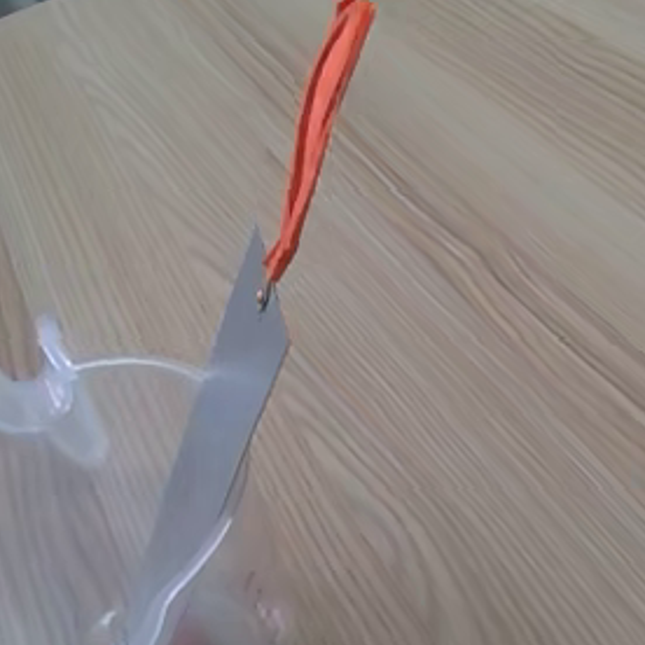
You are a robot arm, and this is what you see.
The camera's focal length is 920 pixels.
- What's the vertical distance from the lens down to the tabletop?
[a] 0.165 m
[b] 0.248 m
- b
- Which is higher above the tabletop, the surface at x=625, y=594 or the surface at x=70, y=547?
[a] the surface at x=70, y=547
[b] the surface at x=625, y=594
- a
